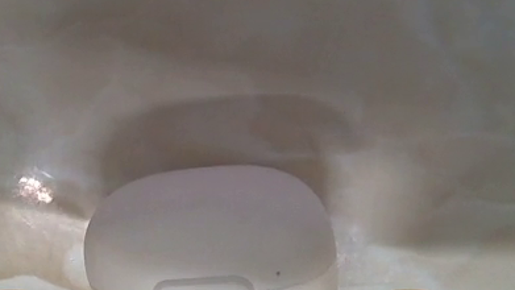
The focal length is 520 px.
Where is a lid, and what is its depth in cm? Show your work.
Location: (249, 223)
Opposite edges: (86, 239), (329, 222)
Size in the image = sqrt((329 - 86)**2 + (239 - 222)**2) = 244 px
True size ~ 4.3 cm
Depth = focal length * true size / size in the image = 520 * 4.3 / 244 = 9.2 cm
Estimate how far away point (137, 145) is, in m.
0.101
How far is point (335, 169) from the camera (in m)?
0.099
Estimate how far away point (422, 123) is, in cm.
9.4
